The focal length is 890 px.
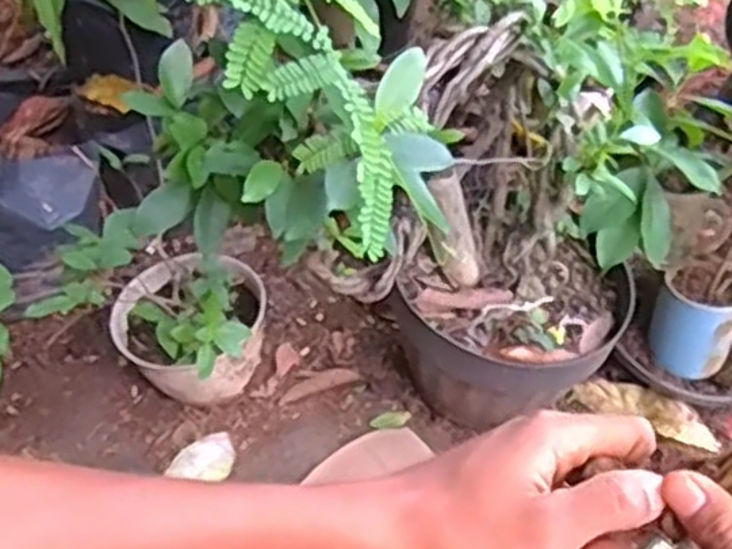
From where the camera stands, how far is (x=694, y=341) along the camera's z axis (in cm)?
93.5

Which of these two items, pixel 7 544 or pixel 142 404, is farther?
pixel 142 404

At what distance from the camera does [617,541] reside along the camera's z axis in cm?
36.2

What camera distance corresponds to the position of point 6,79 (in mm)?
1043

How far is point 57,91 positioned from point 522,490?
0.89 metres

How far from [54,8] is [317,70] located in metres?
0.46

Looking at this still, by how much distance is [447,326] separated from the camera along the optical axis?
844 millimetres

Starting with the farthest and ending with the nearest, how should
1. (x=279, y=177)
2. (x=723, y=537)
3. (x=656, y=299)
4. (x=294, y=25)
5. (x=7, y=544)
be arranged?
(x=656, y=299)
(x=279, y=177)
(x=294, y=25)
(x=723, y=537)
(x=7, y=544)

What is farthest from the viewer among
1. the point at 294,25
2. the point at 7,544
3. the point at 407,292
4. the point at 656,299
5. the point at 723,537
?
the point at 656,299

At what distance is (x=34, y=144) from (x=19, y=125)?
29mm

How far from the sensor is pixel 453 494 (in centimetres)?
33.7

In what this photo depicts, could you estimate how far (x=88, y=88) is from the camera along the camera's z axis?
100.1 cm

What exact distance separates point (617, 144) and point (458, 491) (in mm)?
503

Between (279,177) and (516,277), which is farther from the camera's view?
(516,277)

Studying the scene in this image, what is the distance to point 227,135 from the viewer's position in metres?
0.59

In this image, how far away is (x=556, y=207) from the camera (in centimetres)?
82.6

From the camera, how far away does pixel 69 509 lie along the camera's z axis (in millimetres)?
309

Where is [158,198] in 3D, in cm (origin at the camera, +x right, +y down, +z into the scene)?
(-13.6, -5.0, 59.3)

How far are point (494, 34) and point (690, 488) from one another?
1.505 ft

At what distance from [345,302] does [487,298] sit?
0.696 ft

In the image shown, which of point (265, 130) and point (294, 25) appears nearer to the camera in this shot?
point (294, 25)

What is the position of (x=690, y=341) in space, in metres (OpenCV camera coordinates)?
(0.342, 0.071, 0.936)

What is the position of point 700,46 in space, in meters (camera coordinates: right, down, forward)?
(0.313, -0.213, 0.837)
